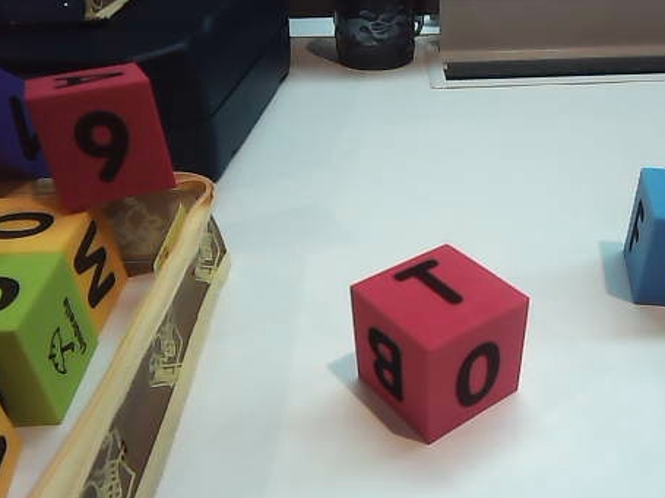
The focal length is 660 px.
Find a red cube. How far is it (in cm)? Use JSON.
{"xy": [440, 326], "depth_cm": 24.3}
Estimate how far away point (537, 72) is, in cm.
60.4
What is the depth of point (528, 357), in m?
0.30
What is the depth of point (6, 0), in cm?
40.2
